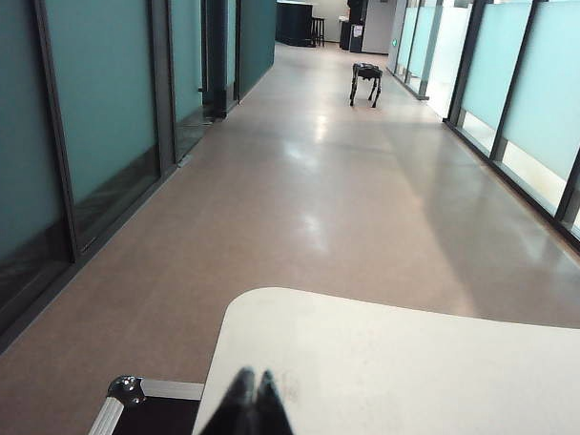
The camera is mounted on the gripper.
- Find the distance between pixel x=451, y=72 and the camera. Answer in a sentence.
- Pixel x=451, y=72 sits 459.2 cm from the camera.
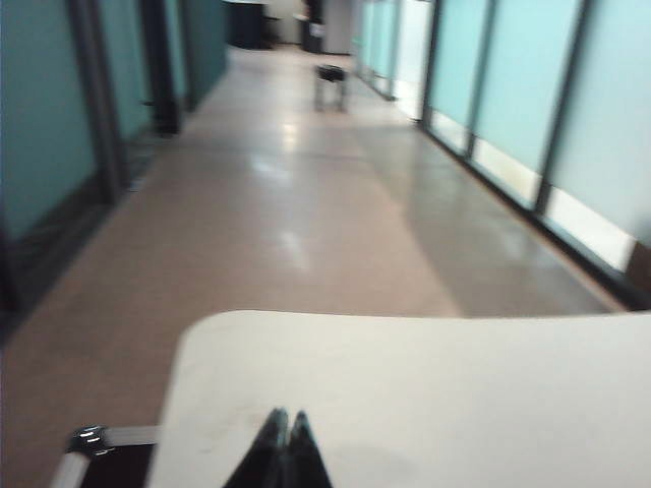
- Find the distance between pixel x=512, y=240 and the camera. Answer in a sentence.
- Pixel x=512, y=240 sits 242.2 cm from the camera.
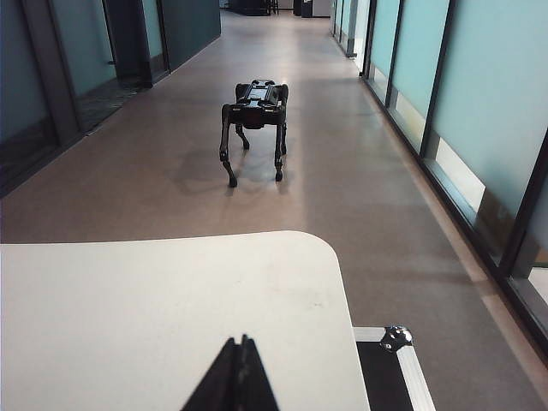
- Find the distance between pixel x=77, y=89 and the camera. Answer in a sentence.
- Pixel x=77, y=89 sits 278.0 cm from the camera.
